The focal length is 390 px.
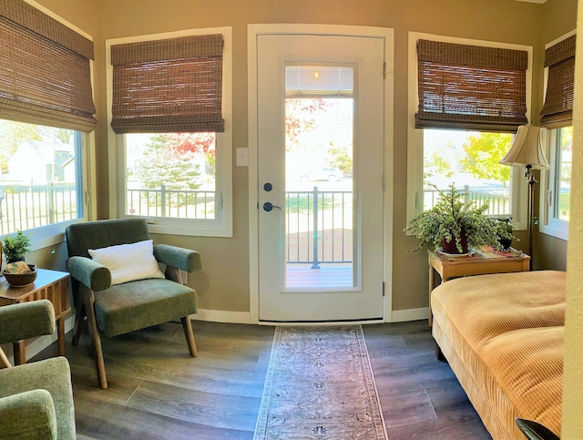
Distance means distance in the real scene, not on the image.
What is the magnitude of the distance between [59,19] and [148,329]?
6.95 feet

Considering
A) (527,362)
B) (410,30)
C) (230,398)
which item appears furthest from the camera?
(410,30)

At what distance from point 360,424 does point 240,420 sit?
0.54 metres

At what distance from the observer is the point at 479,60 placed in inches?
110

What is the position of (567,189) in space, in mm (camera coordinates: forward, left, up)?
(2855, -2032, 228)

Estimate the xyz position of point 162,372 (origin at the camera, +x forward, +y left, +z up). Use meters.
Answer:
(2.18, 0.73, -0.86)

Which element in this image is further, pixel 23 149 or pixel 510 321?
pixel 23 149

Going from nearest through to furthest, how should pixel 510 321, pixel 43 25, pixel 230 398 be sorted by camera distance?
pixel 510 321 < pixel 230 398 < pixel 43 25

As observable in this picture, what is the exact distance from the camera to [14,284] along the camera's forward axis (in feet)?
6.27

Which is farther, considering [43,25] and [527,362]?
[43,25]

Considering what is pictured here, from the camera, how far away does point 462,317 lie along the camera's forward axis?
1785 millimetres

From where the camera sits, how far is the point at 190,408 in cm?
186

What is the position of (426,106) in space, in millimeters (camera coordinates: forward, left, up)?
(2760, -964, 811)

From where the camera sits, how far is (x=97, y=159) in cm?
291

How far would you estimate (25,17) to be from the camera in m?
2.17

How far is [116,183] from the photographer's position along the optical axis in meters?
2.92

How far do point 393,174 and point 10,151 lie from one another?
2.41m

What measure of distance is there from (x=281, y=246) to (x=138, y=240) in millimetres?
1013

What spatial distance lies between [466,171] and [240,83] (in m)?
1.80

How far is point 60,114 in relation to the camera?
2459mm

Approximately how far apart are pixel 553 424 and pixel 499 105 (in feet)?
7.94

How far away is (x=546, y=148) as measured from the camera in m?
2.94
